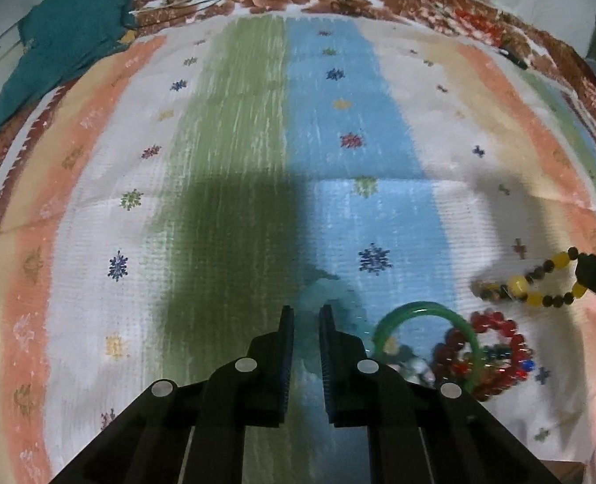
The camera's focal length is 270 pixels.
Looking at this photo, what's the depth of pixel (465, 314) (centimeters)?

Approx. 16.1 centimeters

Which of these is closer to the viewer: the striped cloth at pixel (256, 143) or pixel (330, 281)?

Pixel (330, 281)

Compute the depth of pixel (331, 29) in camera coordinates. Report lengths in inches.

Approx. 13.3 inches

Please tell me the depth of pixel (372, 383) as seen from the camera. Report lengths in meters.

Approx. 0.067 meters

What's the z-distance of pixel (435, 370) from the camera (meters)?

Approx. 0.146 meters

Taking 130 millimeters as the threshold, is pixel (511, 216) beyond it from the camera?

Yes

